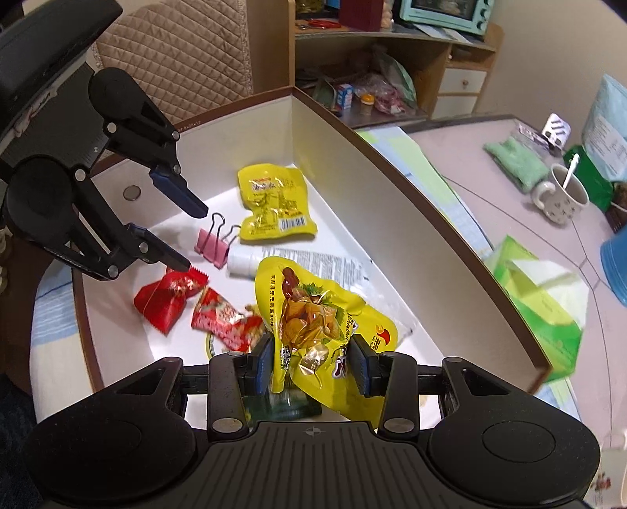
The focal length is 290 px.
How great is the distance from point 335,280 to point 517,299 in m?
0.169

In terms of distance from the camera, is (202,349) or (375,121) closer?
(202,349)

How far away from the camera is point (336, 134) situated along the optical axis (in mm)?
240

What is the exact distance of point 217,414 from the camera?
6.1 cm

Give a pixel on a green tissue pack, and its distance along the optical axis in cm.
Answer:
(537, 298), 19.9 cm

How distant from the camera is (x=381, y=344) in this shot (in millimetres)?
143

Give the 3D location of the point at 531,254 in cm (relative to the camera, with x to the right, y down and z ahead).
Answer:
(21.3, -1.5, 22.5)

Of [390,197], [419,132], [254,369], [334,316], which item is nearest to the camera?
[254,369]

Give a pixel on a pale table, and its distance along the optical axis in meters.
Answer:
(490,188), 0.369 meters

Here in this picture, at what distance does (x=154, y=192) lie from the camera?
0.274 m

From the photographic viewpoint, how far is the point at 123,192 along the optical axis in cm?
25.1

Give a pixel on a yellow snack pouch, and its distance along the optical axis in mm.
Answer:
(314, 317), 132 mm

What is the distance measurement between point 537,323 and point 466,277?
0.099m

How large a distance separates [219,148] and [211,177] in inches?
1.49

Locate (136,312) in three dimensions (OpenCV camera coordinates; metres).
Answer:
(-0.174, 0.042, 0.254)

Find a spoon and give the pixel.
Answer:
(571, 171)

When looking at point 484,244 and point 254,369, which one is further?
point 484,244

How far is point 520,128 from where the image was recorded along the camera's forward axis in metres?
0.436

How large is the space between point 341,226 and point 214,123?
0.563 feet

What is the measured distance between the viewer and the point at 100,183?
224mm

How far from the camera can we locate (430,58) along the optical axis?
2.639 ft
